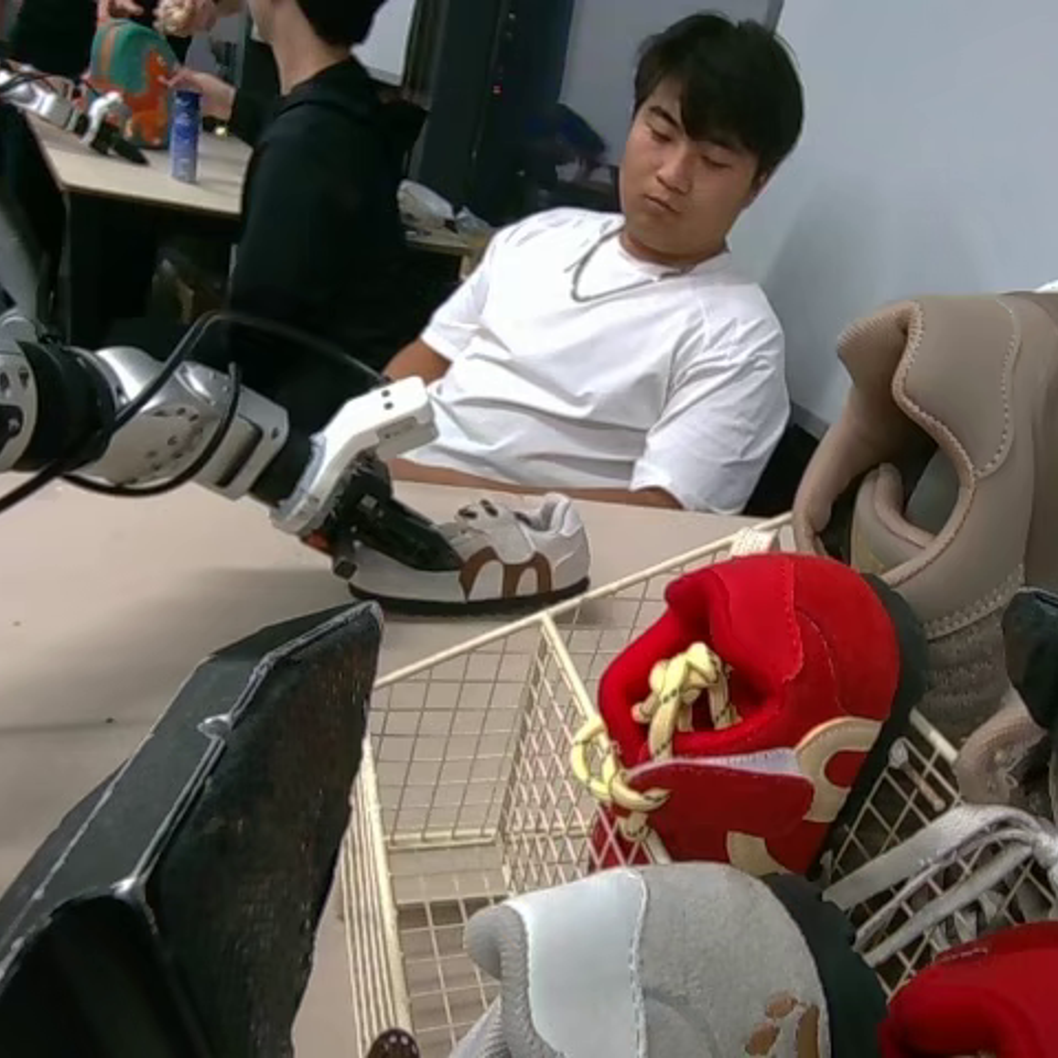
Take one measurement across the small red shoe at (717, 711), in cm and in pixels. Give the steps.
Actual span ≈ 7.3 cm
Endpoints: (618, 658), (860, 789)
Apparent span = sqrt((860 - 618)^2 + (789 - 658)^2) = 275 px
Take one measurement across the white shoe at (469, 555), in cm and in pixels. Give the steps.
Actual span ≈ 6.8 cm
Endpoints: (468, 506), (472, 612)
Apparent span = sqrt((472 - 468)^2 + (612 - 506)^2) = 106 px
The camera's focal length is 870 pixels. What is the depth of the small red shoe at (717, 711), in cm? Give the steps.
Depth = focal length * actual span / apparent span = 870 * 7.3 / 275 = 23.1 cm
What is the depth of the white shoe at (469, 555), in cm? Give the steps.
Depth = focal length * actual span / apparent span = 870 * 6.8 / 106 = 55.8 cm
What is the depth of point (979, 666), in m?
0.244
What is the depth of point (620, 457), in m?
1.027
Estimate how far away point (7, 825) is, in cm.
36.1
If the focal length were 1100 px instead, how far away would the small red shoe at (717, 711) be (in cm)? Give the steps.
Depth = focal length * actual span / apparent span = 1100 * 7.3 / 275 = 29.2 cm
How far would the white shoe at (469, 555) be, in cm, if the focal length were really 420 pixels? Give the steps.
Depth = focal length * actual span / apparent span = 420 * 6.8 / 106 = 26.9 cm
